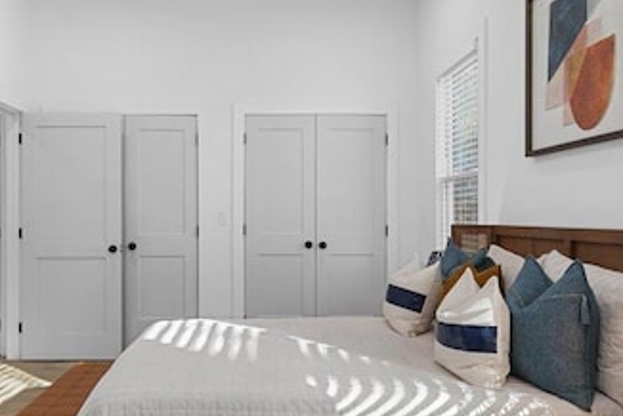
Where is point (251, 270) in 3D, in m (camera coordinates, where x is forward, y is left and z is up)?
(4.92, 0.48, -0.49)

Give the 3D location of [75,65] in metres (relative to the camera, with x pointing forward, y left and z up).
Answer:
(4.84, 1.85, 1.11)

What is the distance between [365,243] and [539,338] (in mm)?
2987

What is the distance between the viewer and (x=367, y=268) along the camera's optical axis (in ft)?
16.4

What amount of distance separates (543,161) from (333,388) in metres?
1.58

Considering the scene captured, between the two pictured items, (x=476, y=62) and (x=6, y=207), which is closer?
(x=476, y=62)

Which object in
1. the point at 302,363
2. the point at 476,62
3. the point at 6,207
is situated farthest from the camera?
the point at 6,207

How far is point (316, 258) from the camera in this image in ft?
16.3

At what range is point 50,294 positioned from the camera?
4.69m

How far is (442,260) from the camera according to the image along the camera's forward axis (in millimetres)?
3128

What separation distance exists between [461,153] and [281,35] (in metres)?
1.77

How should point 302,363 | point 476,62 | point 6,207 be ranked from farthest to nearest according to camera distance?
point 6,207, point 476,62, point 302,363

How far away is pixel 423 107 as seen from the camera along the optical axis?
482 cm

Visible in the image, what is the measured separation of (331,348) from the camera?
252 cm

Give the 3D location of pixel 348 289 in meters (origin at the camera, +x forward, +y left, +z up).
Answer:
(4.98, -0.28, -0.64)

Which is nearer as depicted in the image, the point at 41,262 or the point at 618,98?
the point at 618,98

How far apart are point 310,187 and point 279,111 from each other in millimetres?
644

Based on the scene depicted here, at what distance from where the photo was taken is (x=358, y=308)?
16.4ft

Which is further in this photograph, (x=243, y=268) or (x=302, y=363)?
(x=243, y=268)

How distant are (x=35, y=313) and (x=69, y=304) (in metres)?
0.27

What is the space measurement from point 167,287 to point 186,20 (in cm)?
211

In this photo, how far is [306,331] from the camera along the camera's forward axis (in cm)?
293

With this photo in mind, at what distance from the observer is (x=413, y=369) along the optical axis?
220 cm
